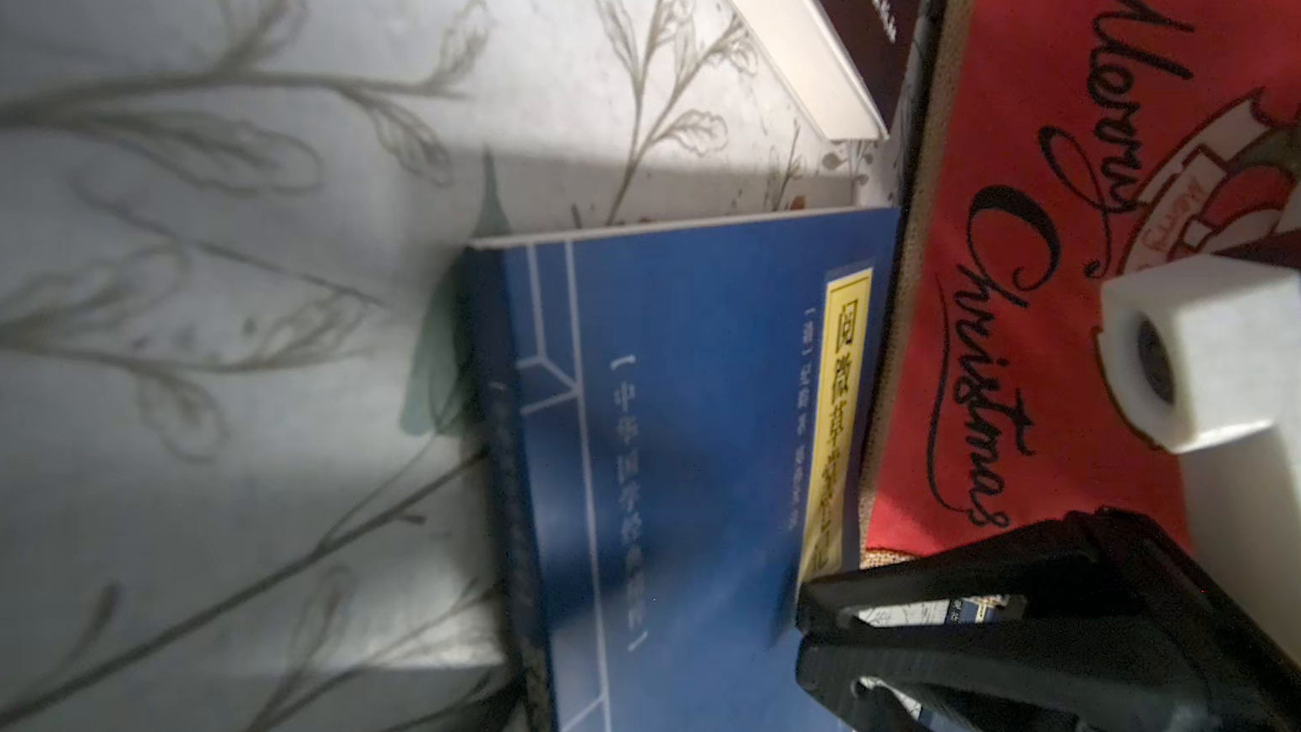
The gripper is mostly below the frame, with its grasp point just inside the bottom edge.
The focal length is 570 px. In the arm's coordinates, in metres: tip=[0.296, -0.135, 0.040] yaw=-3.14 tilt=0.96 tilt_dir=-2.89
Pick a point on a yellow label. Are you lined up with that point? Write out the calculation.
Yellow label: pixel (843, 322)
Where the gripper would land if lowered straight down: (637, 682)
Error right in the picture ~ 0.080 m
Error up in the picture ~ 0.051 m
Picture right, in the arm's axes = (cos(yaw), sin(yaw)) = (cos(-3.14), sin(-3.14)) = (-1.000, -0.002)
Picture up, in the arm's axes = (-sin(yaw), cos(yaw)) = (0.002, -1.000)
Move = error right * picture right + error up * picture up = 0.080 * (-1.000, -0.002) + 0.051 * (0.002, -1.000) = (-0.080, -0.051) m
Goal = tip + move = (0.296, -0.135) + (-0.080, -0.051) = (0.216, -0.186) m
Length of the move = sqrt((-0.080)**2 + (-0.051)**2) = 0.095 m
Lined up (within 0.02 m)? 0.095 >= 0.02, so no
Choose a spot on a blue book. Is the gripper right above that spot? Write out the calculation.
Blue book: pixel (674, 350)
Where the gripper would land if lowered straight down: (637, 682)
Error right in the picture ~ 0.009 m
Error up in the picture ~ 0.055 m
Picture right, in the arm's axes = (cos(yaw), sin(yaw)) = (cos(-3.14), sin(-3.14)) = (-1.000, -0.002)
Picture up, in the arm's axes = (-sin(yaw), cos(yaw)) = (0.002, -1.000)
Move = error right * picture right + error up * picture up = 0.009 * (-1.000, -0.002) + 0.055 * (0.002, -1.000) = (-0.009, -0.055) m
Goal = tip + move = (0.296, -0.135) + (-0.009, -0.055) = (0.287, -0.190) m
Length of the move = sqrt((-0.009)**2 + (-0.055)**2) = 0.056 m
Lined up (within 0.02 m)? 0.056 >= 0.02, so no
